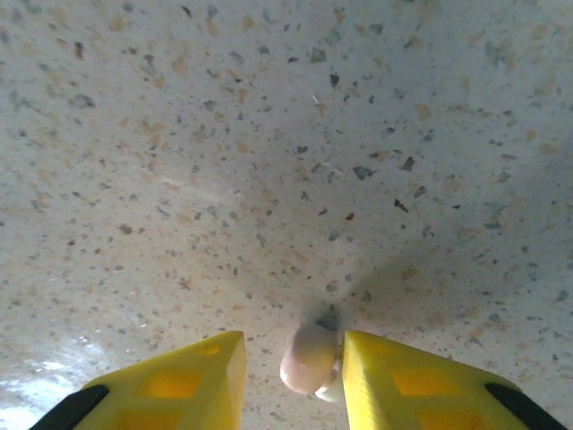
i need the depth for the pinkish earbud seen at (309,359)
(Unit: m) It's 0.097 m away.
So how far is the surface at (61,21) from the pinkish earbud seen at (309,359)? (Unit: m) Around 0.103 m.
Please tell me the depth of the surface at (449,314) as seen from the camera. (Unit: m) I'd say 0.093 m.
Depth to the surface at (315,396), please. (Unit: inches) Somewhere near 4.8 in.
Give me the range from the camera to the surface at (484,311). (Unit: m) Looks like 0.090 m.
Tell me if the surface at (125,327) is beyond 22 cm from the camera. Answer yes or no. no
